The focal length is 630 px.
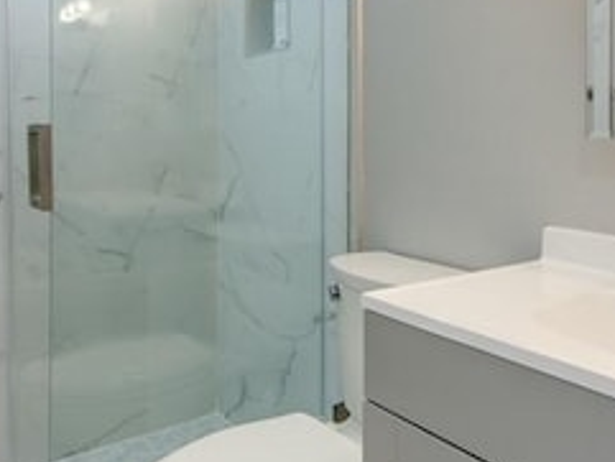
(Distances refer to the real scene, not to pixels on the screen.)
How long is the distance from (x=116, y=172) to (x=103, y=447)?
2.29ft

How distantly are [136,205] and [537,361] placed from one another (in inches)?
49.7

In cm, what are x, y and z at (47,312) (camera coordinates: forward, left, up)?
(157, 60, -17)

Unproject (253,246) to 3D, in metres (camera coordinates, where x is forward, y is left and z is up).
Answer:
(2.01, 0.16, -0.03)

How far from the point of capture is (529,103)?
126 centimetres

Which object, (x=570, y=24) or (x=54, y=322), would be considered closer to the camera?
(x=570, y=24)

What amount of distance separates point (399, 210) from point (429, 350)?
0.80m

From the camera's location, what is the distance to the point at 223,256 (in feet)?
6.60

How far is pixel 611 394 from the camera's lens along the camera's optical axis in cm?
66

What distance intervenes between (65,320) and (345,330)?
67 cm

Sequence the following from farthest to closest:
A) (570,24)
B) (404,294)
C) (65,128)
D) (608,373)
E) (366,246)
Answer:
(366,246), (65,128), (570,24), (404,294), (608,373)

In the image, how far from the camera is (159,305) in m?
1.87

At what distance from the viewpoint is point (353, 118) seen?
70.4 inches

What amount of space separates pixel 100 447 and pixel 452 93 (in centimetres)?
125

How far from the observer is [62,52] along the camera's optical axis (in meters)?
1.49

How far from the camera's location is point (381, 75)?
1.66m

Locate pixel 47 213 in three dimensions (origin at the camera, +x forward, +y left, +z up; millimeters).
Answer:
(1500, 590, 54)

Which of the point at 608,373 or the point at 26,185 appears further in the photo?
the point at 26,185

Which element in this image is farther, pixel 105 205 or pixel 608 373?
pixel 105 205

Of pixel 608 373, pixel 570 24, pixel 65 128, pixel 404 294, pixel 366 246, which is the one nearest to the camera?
pixel 608 373

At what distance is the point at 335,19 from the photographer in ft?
5.85

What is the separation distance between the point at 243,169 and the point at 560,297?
1.18m

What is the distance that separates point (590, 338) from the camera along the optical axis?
943mm
